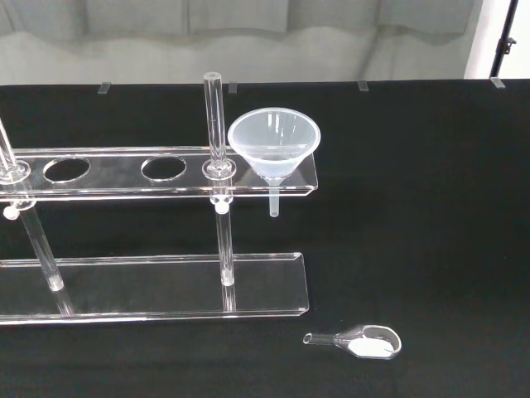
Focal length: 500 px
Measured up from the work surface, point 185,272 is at 0.0 centimeters.
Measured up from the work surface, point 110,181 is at 18.2 centimeters.
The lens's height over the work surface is 49.6 centimeters.
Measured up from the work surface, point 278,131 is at 21.6 centimeters.
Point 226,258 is 5.4 centimeters above the work surface.
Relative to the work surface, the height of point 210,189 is 17.9 centimeters.
